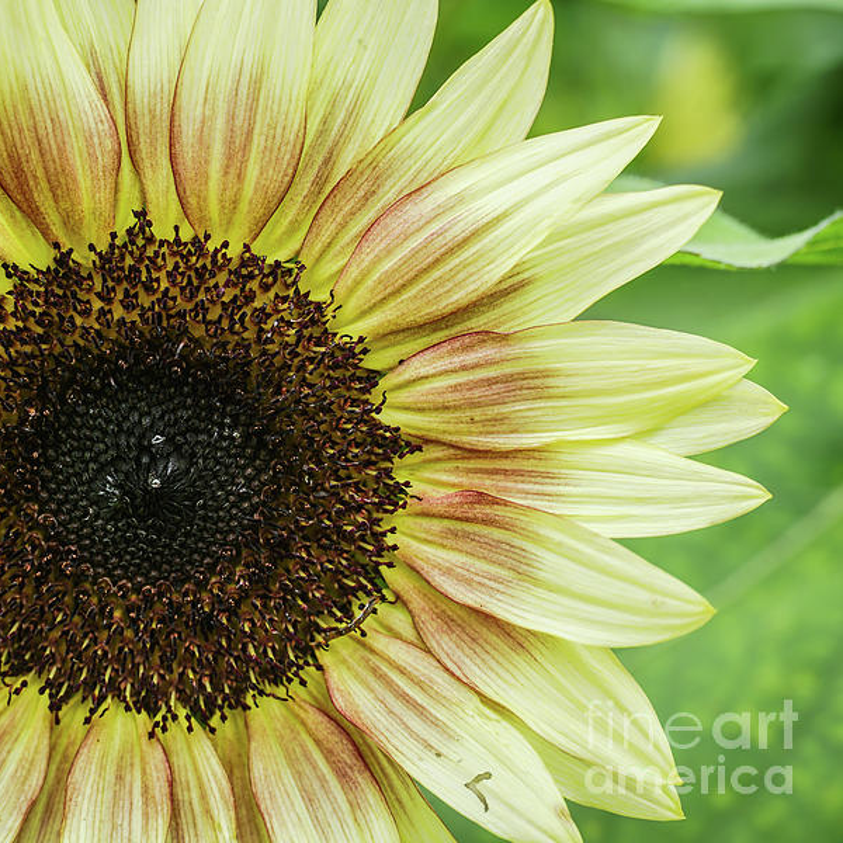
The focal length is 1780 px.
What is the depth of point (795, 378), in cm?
30.8
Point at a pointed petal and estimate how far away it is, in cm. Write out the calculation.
Location: (557, 384)
Edges: (388, 401), (753, 364)
Apparent span = √((753 - 388)² + (401 - 364)²) = 367 px
Actual span ≈ 5.0 cm
Distance = focal length × actual span / apparent span = 1780 × 5.0 / 367 = 24.3 cm
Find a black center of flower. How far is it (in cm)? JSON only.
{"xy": [151, 476], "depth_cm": 26.1}
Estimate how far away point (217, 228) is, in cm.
25.1
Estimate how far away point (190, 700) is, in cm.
25.9
